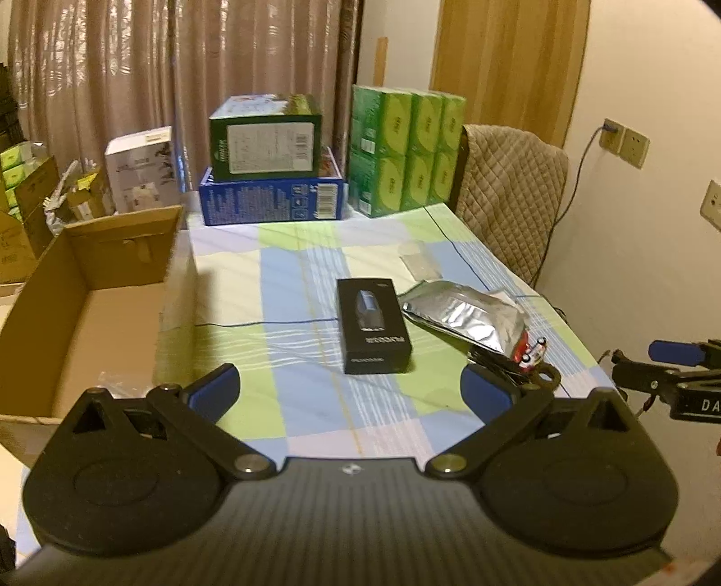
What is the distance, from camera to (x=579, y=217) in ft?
2.786

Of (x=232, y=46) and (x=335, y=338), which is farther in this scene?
(x=232, y=46)

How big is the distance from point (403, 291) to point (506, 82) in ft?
2.192

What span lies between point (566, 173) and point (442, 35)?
1.894 feet

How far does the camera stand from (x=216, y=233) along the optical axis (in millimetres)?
602

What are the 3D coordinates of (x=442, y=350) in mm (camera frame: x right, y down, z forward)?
(122, 88, 433)

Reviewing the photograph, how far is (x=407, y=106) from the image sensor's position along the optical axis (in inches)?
22.58

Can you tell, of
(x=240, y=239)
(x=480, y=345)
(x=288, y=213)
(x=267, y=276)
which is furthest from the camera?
(x=288, y=213)

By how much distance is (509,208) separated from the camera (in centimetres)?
88.4

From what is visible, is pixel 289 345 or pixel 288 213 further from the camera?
pixel 288 213

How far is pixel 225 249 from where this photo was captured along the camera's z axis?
22.27 inches

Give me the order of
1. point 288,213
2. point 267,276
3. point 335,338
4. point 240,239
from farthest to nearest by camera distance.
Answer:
point 288,213 → point 240,239 → point 267,276 → point 335,338

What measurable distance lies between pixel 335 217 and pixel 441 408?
17.14 inches

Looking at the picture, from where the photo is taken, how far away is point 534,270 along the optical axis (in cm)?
102.5

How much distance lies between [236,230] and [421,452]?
502mm

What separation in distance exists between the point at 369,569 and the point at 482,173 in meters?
0.911

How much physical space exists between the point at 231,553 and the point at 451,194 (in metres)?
0.902

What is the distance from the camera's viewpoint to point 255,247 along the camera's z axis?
1.885 ft

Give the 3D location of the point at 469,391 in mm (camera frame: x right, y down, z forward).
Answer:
(47, 43, 124)

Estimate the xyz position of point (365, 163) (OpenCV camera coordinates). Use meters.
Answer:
(0.029, -0.241, 0.638)

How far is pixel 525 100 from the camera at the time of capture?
29.34 inches

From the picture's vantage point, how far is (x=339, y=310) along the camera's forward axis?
41.7cm

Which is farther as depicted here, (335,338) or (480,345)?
(335,338)
